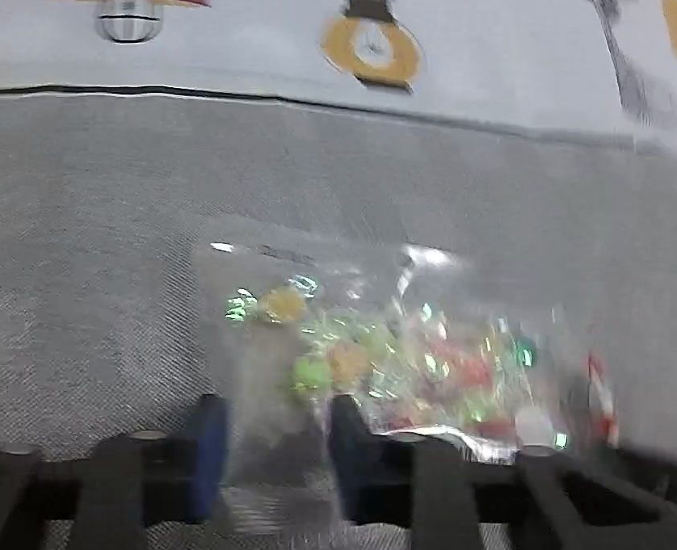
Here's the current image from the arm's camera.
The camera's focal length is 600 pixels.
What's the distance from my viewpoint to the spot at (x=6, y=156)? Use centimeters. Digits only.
20.2
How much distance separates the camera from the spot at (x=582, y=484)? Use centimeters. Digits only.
8.8
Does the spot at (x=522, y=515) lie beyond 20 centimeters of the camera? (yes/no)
no
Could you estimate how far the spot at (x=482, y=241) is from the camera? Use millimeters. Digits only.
262
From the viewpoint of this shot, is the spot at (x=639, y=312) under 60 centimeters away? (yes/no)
yes
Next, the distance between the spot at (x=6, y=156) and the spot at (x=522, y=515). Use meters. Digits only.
0.210
